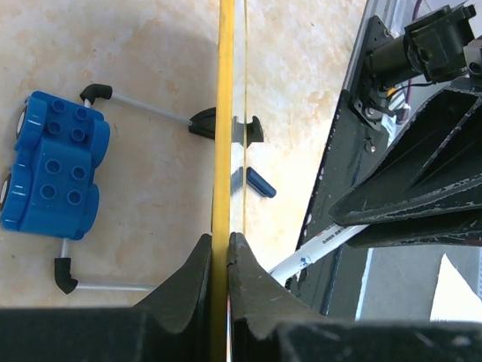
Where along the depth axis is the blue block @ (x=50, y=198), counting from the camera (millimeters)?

231 mm or so.

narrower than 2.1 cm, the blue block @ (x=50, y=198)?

no

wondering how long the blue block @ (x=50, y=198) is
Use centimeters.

Maybe 9.2 cm.

